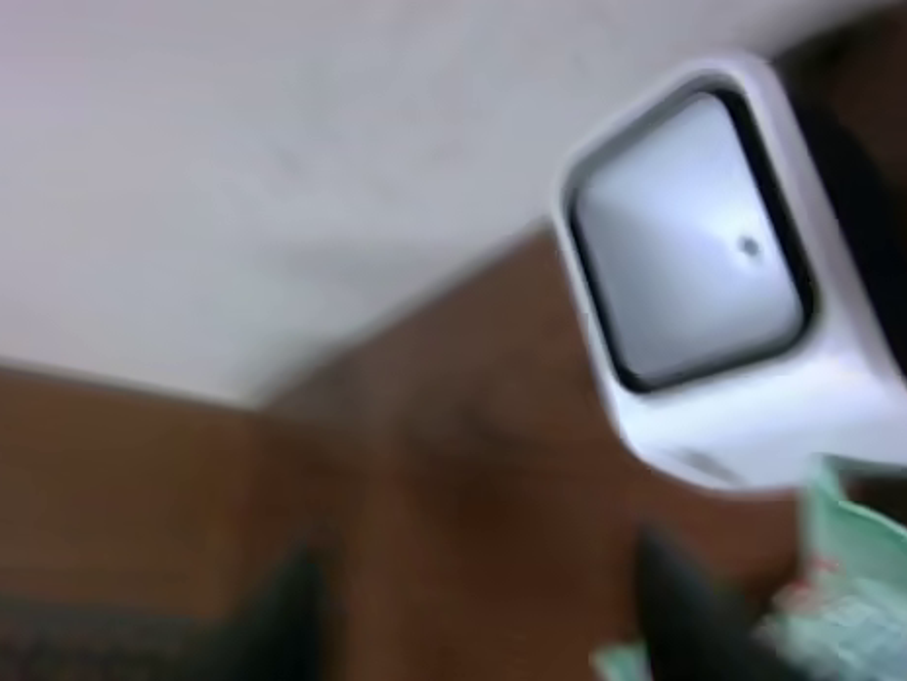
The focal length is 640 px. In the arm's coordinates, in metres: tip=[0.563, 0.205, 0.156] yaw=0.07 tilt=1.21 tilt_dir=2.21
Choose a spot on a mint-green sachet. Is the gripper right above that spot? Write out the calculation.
Mint-green sachet: at (894, 617)
Where the gripper would land: (894, 625)
Offset right in the picture ≈ 0.000 m
Offset up in the picture ≈ 0.002 m
Picture right, in the arm's axes = (cos(yaw), sin(yaw)) = (cos(0.07), sin(0.07)) = (0.998, 0.070)
Picture up, in the arm's axes = (-sin(yaw), cos(yaw)) = (-0.070, 0.998)
Move = offset right · picture right + offset up · picture up = 0.000 · (0.998, 0.070) + 0.002 · (-0.070, 0.998) = (0.000, 0.002) m
Goal = tip + move = (0.563, 0.205) + (0.000, 0.002) = (0.563, 0.207) m
Length of the move = √(0.000² + 0.002²) = 0.002 m
Lined up (within 0.02 m)? 0.002 < 0.02, so yes
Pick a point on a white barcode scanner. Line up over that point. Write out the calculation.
White barcode scanner: at (708, 276)
Where the gripper would land: (894, 625)
Offset right in the picture ≈ 0.000 m
Offset up in the picture ≈ 0.087 m
Picture right, in the arm's axes = (cos(yaw), sin(yaw)) = (cos(0.07), sin(0.07)) = (0.998, 0.070)
Picture up, in the arm's axes = (-sin(yaw), cos(yaw)) = (-0.070, 0.998)
Move = offset right · picture right + offset up · picture up = 0.000 · (0.998, 0.070) + 0.087 · (-0.070, 0.998) = (-0.006, 0.087) m
Goal = tip + move = (0.563, 0.205) + (-0.006, 0.087) = (0.557, 0.292) m
Length of the move = √((-0.006)² + 0.087²) = 0.087 m
Lined up before the move (within 0.02 m)? 0.087 ≥ 0.02, so no
